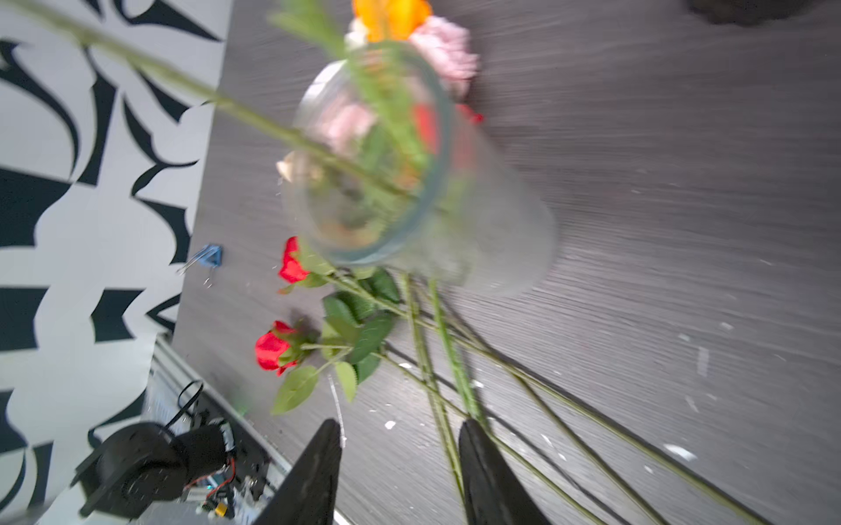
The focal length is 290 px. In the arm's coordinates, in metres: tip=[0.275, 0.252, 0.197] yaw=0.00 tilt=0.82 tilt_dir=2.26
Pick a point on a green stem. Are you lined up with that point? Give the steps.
Green stem: pixel (460, 372)
Going straight down, the gripper lands at: (523, 355)
Offset right in the image: about -0.051 m
Offset up in the image: about -0.016 m
Image right, in the arm's axes = (cos(yaw), sin(yaw)) = (cos(0.00), sin(0.00)) = (1.000, 0.000)
Image up, in the arm's axes = (-sin(yaw), cos(yaw)) = (0.000, 1.000)
Move = offset right * image right + offset up * image up = -0.051 * (1.000, 0.000) + (-0.016) * (0.000, 1.000) = (-0.051, -0.016) m
Goal = tip + move = (0.275, 0.252) + (-0.051, -0.016) = (0.224, 0.236) m
Distance to move = sqrt((-0.051)^2 + (-0.016)^2) = 0.053 m
Lined up (within 0.02 m)? 0.053 >= 0.02, so no
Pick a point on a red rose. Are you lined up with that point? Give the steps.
Red rose: pixel (270, 347)
Going straight down, the gripper lands at: (523, 355)
Offset right in the image: about -0.275 m
Offset up in the image: about -0.005 m (measured parallel to the ground, though from here the point appears above the landing spot)
Image right, in the arm's axes = (cos(yaw), sin(yaw)) = (cos(0.00), sin(0.00)) = (1.000, 0.000)
Image up, in the arm's axes = (-sin(yaw), cos(yaw)) = (0.000, 1.000)
Move = offset right * image right + offset up * image up = -0.275 * (1.000, 0.000) + (-0.005) * (0.000, 1.000) = (-0.275, -0.005) m
Goal = tip + move = (0.275, 0.252) + (-0.275, -0.005) = (0.000, 0.247) m
Distance to move = sqrt((-0.275)^2 + (-0.005)^2) = 0.275 m
Lined up (within 0.02 m)? 0.275 >= 0.02, so no
